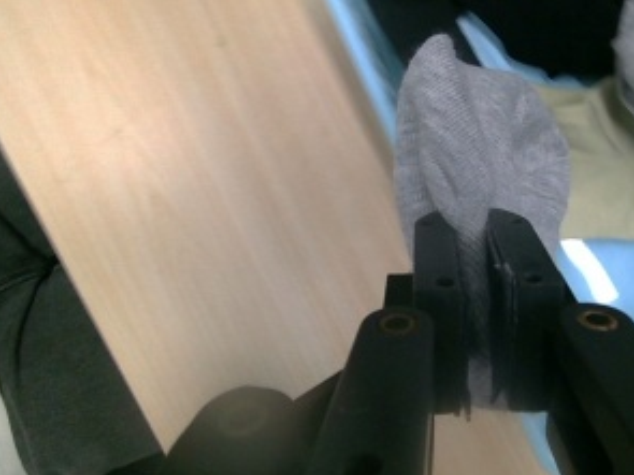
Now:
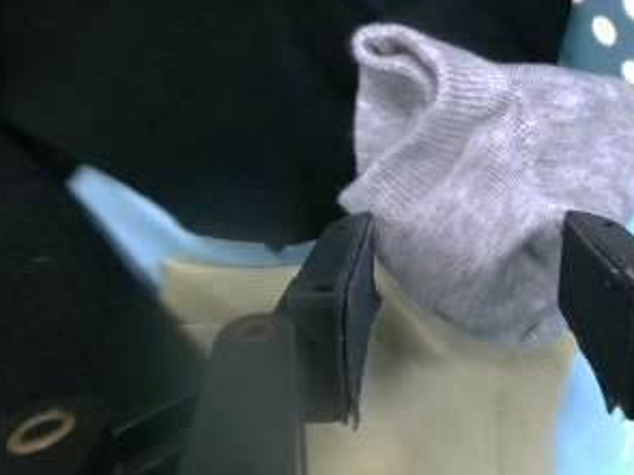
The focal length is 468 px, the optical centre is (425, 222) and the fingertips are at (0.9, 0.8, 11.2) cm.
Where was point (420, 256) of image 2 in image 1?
out of view
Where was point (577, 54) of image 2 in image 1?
out of view
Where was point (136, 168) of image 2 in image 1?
[497, 18]
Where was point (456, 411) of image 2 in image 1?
[622, 185]
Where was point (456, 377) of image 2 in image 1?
[627, 166]
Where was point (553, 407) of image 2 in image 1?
out of view
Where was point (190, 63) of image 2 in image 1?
out of view
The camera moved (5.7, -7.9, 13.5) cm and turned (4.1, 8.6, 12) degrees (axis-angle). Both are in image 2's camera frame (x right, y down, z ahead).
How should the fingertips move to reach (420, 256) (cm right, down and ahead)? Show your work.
Match in image 1: out of view, so can't triangulate
Depth by eye ≈ 8.7 cm
Right of the camera = (x - centre x) * depth / focal length = (420 - 425) * 8.7 / 468 = -0.1 cm
Down from the camera = (y - centre y) * depth / focal length = (256 - 222) * 8.7 / 468 = 0.6 cm
Offset = (right, down, depth) - fingertips = (-0.1, 0.6, 8.7) - (0.9, 0.8, 11.2) = (-1.0, -0.2, -2.5) cm
Between the fingers? yes
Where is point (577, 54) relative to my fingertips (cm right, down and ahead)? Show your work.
Match in image 1: out of view, so can't triangulate
Depth by eye ≈ 14.5 cm
Right of the camera = (x - centre x) * depth / focal length = (577 - 425) * 14.5 / 468 = 4.7 cm
Down from the camera = (y - centre y) * depth / focal length = (54 - 222) * 14.5 / 468 = -5.2 cm
Offset = (right, down, depth) - fingertips = (4.7, -5.2, 14.5) - (0.9, 0.8, 11.2) = (3.8, -6.0, 3.3) cm
Between the fingers? no
